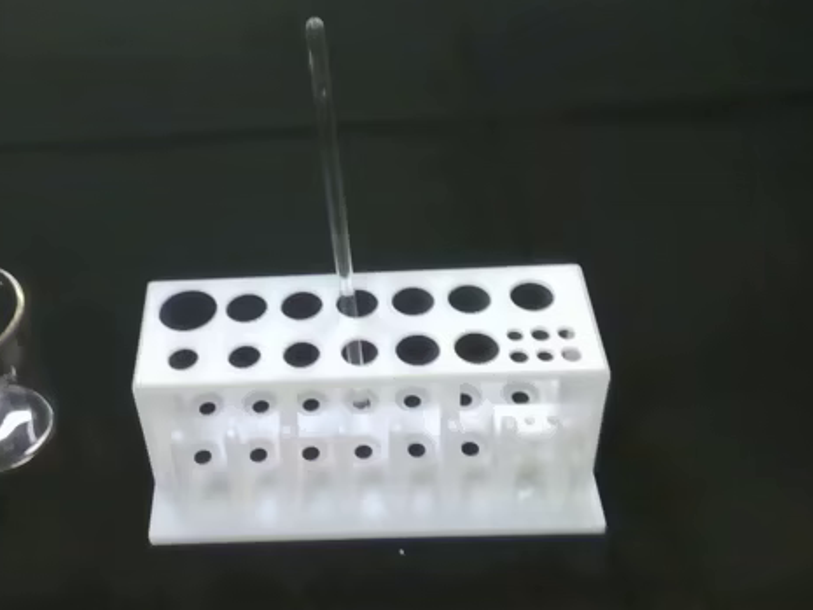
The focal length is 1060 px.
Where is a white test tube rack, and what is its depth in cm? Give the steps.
Pixel: (371, 401)
Edge pixels: (137, 410), (605, 398)
Size in the image = √((605 - 137)² + (410 - 398)²) = 468 px
Physical size ≈ 22.8 cm
Depth = focal length · physical size / size in the image = 1060 · 22.8 / 468 = 51.6 cm
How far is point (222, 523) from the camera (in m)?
0.55
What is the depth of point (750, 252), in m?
0.68
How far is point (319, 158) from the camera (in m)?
0.78
